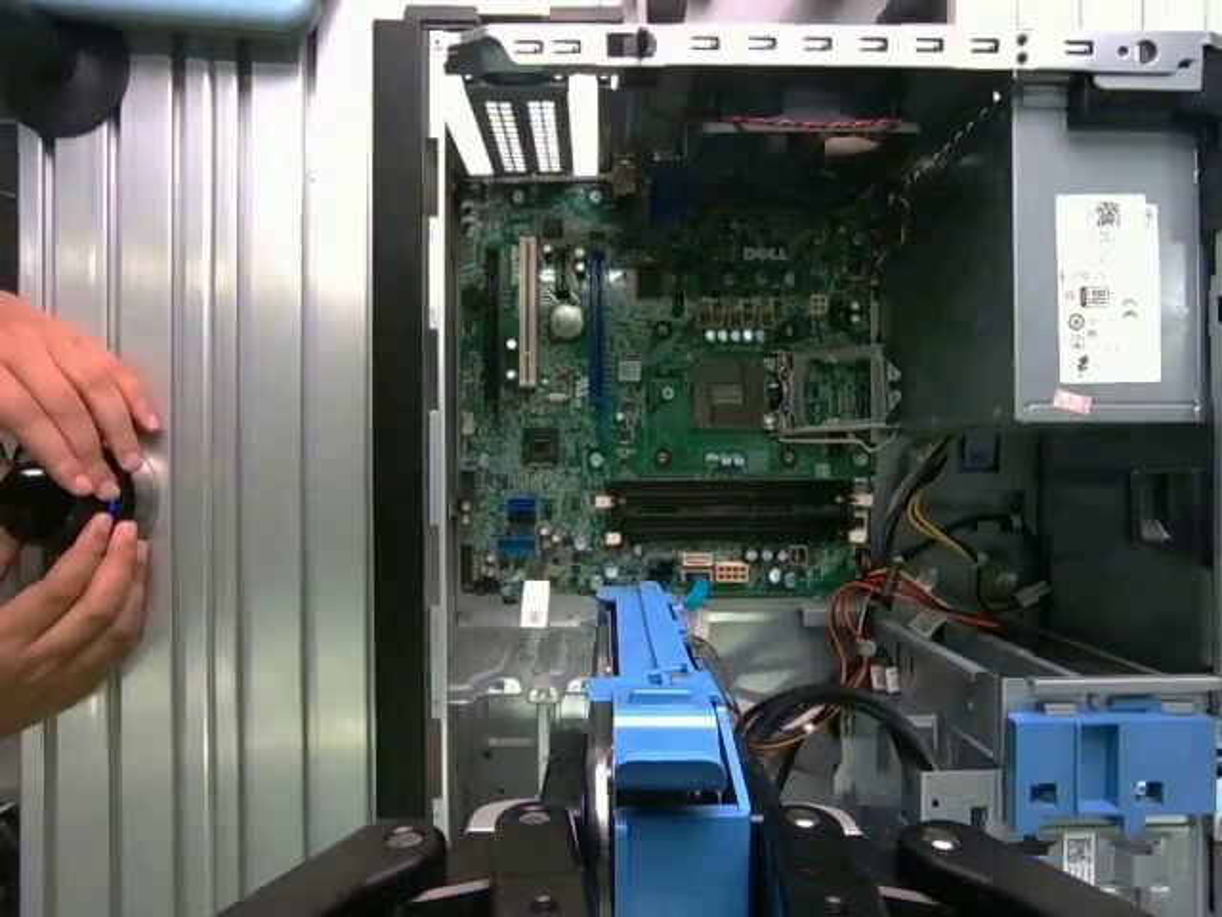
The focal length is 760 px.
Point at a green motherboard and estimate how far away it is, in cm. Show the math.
Pixel: (673, 392)
Edge pixels: (672, 220), (672, 581)
Size in pixels = 581 − 220 = 361 px
Physical size ≈ 21.2 cm
Distance = focal length × physical size / size in pixels = 760 × 21.2 / 361 = 44.6 cm
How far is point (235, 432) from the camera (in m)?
0.460
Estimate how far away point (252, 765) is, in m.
0.463
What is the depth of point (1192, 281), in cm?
30.8
